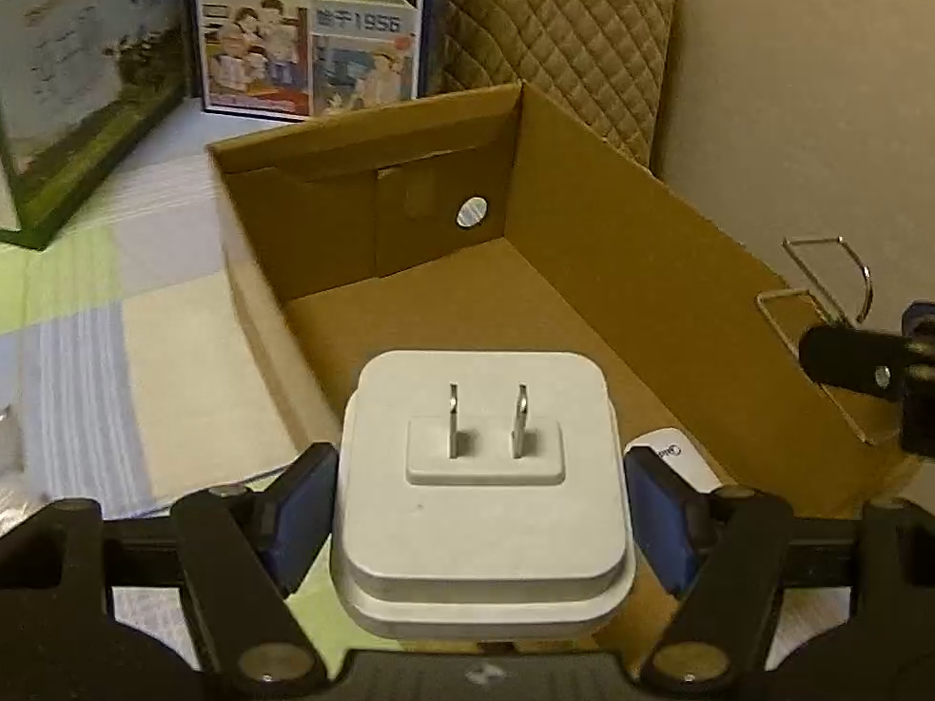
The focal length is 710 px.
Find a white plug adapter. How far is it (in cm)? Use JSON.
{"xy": [485, 500], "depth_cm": 12.2}
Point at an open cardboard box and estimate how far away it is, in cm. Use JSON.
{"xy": [599, 215], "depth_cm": 42.1}
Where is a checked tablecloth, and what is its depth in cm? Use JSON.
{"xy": [57, 329], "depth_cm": 41.0}
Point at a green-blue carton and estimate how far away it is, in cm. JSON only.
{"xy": [38, 72], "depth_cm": 41.8}
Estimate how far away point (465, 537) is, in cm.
11.6
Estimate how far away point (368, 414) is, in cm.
13.7
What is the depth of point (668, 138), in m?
1.006
